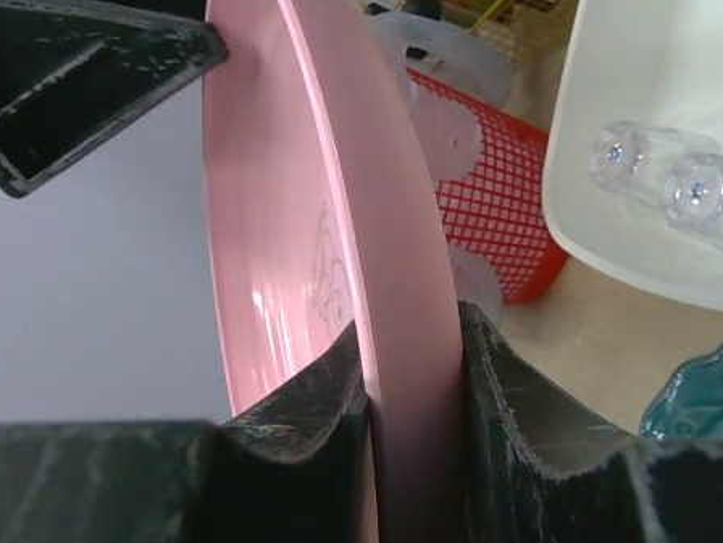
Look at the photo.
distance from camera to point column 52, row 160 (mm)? About 221 millimetres.
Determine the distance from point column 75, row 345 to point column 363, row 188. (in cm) About 71.8 centimetres.
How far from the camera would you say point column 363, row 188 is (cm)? About 9.6 centimetres.
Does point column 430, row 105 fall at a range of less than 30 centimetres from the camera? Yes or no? No.
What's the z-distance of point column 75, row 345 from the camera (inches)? About 29.0 inches.
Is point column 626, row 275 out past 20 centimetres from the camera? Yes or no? Yes.
